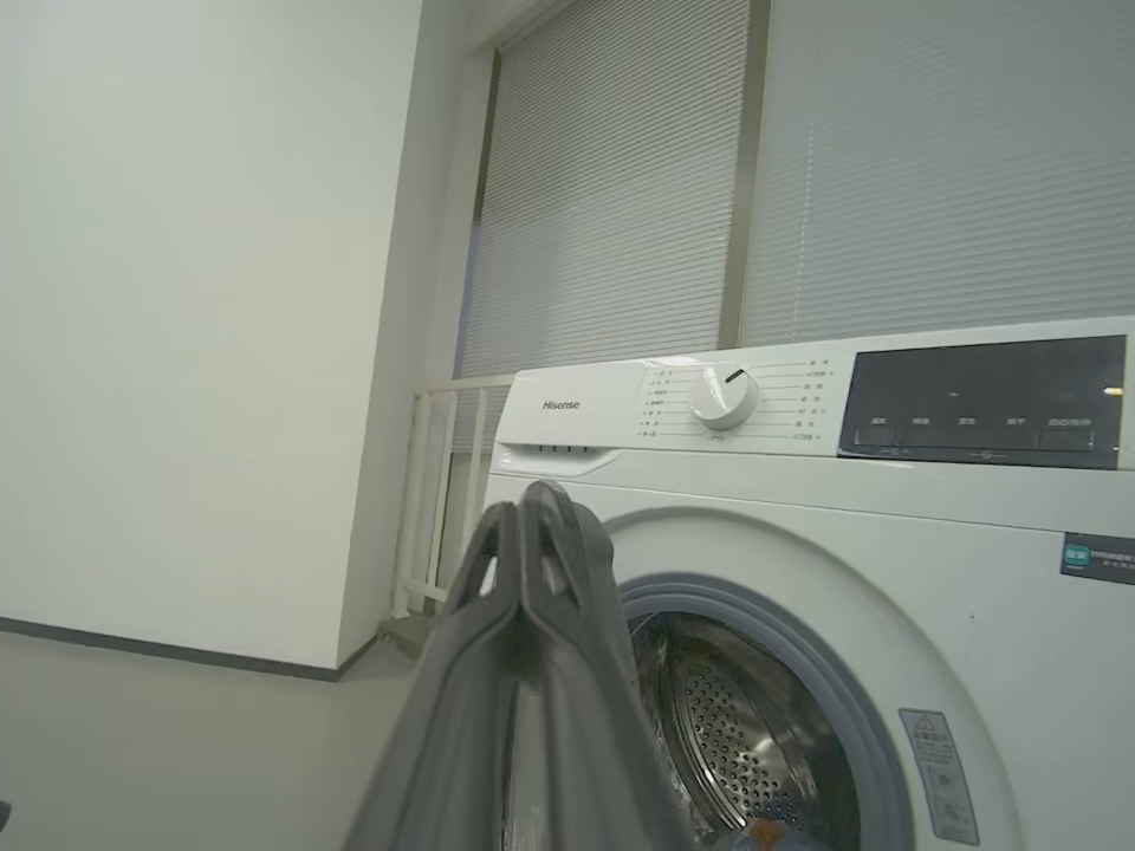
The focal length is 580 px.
### How broad is the knob @ (724, 391)? Roughly is fine. Reply in plain English.
The width of the knob @ (724, 391) is 0.05 m.

### Which is farther out, the knob @ (724, 391) or the washing machine? Reply in plain English.
Between the knob @ (724, 391) and the washing machine, the more distant from the lens is the knob.

### how far away is the white railing @ (440, 510) from the washing machine @ (919, 512)
Roughly is fine. Reply in plain English.
distance from the washing machine @ (919, 512) to the white railing @ (440, 510) is roughly 1.54 m

